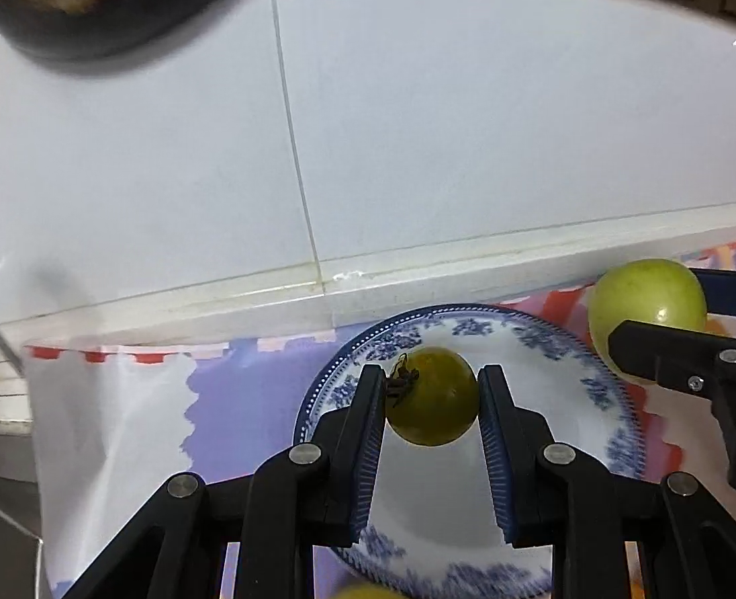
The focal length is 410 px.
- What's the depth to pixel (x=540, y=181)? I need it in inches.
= 10.7
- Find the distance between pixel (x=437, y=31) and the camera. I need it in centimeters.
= 19.6
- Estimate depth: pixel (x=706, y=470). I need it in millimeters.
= 187
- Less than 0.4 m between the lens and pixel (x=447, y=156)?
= Yes
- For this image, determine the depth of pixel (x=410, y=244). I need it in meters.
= 0.297
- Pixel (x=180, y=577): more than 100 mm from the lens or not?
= No
